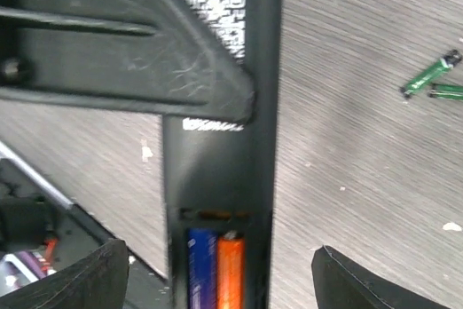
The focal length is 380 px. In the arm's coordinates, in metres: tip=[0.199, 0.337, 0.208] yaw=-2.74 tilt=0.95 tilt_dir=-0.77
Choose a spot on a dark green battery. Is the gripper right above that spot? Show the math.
Dark green battery: at (451, 59)
Spot straight below the gripper: (219, 251)
Gap right in the image ≈ 0.083 m
Gap up in the image ≈ 0.116 m
Image right, in the arm's axes = (cos(yaw), sin(yaw)) = (cos(-2.74), sin(-2.74)) = (-0.920, -0.391)
Image up, in the arm's axes = (-sin(yaw), cos(yaw)) = (0.391, -0.920)
Move = gap right × image right + gap up × image up = 0.083 × (-0.920, -0.391) + 0.116 × (0.391, -0.920) = (-0.031, -0.139) m
New position = tip + move = (0.199, 0.337) + (-0.031, -0.139) = (0.168, 0.198) m
Length of the move = √((-0.031)² + (-0.139)²) = 0.142 m
Lined up (within 0.02 m)? 0.142 ≥ 0.02, so no
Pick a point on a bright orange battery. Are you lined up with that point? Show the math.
Bright orange battery: at (229, 241)
Spot straight below the gripper: (219, 251)
Gap right in the image ≈ 0.012 m
Gap up in the image ≈ 0.006 m
Image right, in the arm's axes = (cos(yaw), sin(yaw)) = (cos(-2.74), sin(-2.74)) = (-0.920, -0.391)
Image up, in the arm's axes = (-sin(yaw), cos(yaw)) = (0.391, -0.920)
Move = gap right × image right + gap up × image up = 0.012 × (-0.920, -0.391) + 0.006 × (0.391, -0.920) = (-0.009, -0.010) m
New position = tip + move = (0.199, 0.337) + (-0.009, -0.010) = (0.190, 0.327) m
Length of the move = √((-0.009)² + (-0.010)²) = 0.013 m
Lined up (within 0.02 m)? 0.013 < 0.02, so yes
